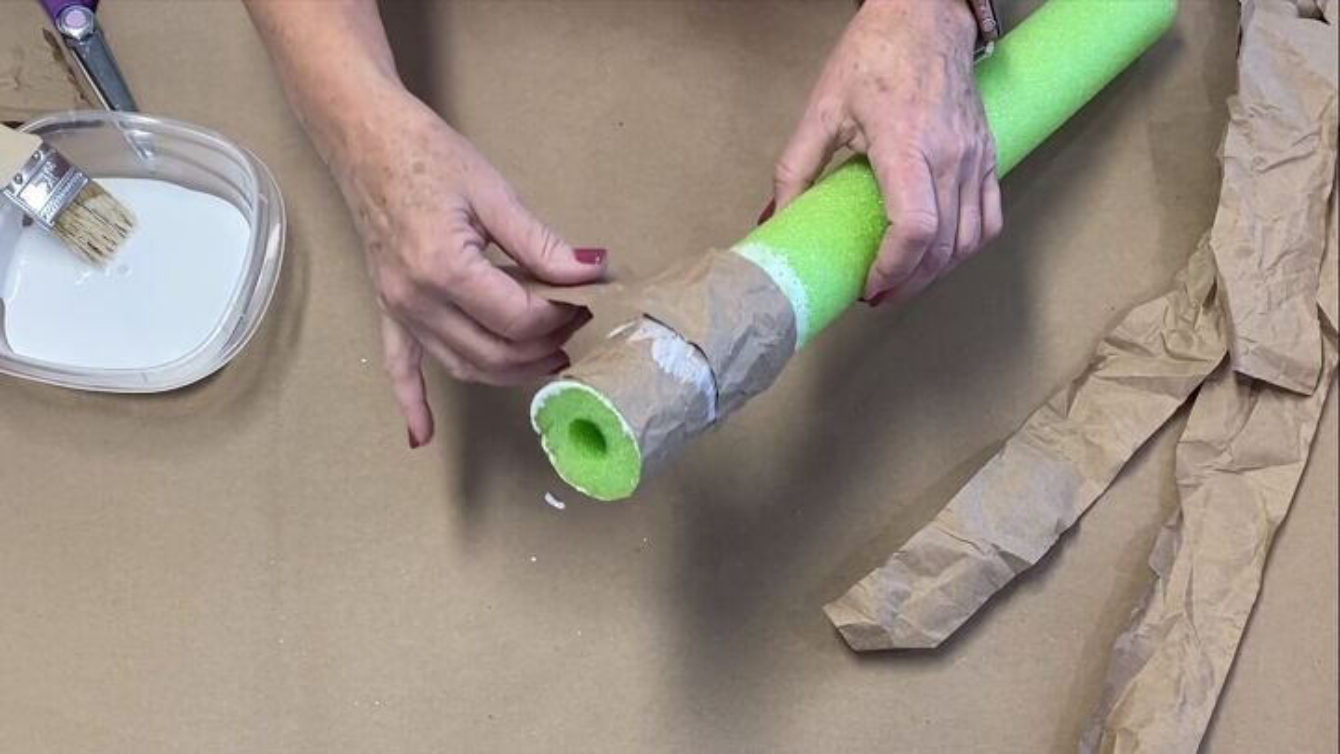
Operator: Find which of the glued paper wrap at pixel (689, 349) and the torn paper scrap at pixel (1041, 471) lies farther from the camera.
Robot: torn paper scrap
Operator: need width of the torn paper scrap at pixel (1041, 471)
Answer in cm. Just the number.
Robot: 5.8
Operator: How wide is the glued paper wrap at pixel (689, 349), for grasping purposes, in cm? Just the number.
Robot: 6.9
